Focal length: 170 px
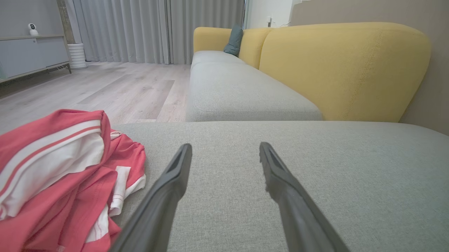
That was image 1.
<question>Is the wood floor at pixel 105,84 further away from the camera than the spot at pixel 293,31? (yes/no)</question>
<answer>yes</answer>
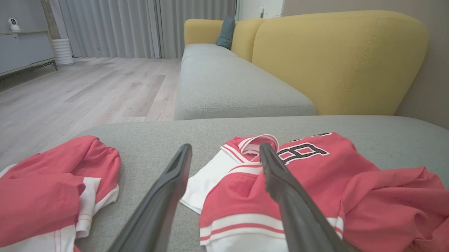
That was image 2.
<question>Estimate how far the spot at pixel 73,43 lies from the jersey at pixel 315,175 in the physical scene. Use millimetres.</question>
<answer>4346 mm</answer>
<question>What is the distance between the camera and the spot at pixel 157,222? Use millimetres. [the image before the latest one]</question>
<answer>The depth is 62 mm.</answer>
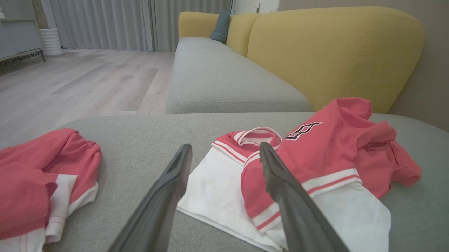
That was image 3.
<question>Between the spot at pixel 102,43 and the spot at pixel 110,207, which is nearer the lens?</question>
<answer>The spot at pixel 110,207 is in front.</answer>
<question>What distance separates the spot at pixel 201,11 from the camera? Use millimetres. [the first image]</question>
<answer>Estimated at 3140 mm.</answer>
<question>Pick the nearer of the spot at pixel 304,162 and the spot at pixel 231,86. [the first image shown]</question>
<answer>Going with the spot at pixel 304,162.</answer>
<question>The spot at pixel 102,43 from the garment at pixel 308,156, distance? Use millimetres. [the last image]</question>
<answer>My estimate is 4039 mm.</answer>
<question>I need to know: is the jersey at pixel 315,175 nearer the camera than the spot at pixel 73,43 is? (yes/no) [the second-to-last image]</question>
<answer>yes</answer>
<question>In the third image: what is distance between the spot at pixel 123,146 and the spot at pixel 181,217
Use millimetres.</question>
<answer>Around 171 mm, point to point.</answer>
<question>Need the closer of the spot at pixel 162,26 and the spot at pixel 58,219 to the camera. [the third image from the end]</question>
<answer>Closer: the spot at pixel 58,219</answer>
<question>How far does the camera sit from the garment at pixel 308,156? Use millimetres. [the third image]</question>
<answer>Roughly 211 mm.</answer>
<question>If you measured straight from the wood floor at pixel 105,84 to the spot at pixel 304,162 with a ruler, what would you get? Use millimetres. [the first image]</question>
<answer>That's roughly 2369 mm.</answer>
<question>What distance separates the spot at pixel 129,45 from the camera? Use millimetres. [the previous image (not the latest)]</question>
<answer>I'd say 3170 mm.</answer>
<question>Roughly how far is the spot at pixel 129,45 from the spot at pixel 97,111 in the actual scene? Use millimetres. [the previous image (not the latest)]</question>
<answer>approx 2574 mm</answer>
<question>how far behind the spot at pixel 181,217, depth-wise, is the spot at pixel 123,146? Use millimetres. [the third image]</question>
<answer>Approximately 96 mm.</answer>
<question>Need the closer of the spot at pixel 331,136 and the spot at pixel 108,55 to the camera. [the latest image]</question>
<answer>Looks like the spot at pixel 331,136.</answer>
